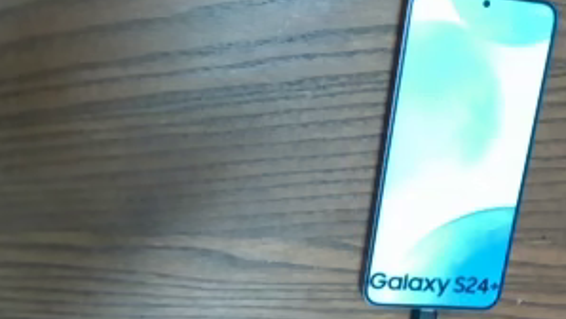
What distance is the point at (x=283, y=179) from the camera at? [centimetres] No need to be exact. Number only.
30
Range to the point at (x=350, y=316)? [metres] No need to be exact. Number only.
0.32
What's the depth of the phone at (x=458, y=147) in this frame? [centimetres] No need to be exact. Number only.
30
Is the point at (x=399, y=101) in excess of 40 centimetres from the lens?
no
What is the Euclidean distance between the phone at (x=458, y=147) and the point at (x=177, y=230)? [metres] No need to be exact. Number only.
0.14
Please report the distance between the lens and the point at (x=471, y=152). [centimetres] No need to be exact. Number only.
31
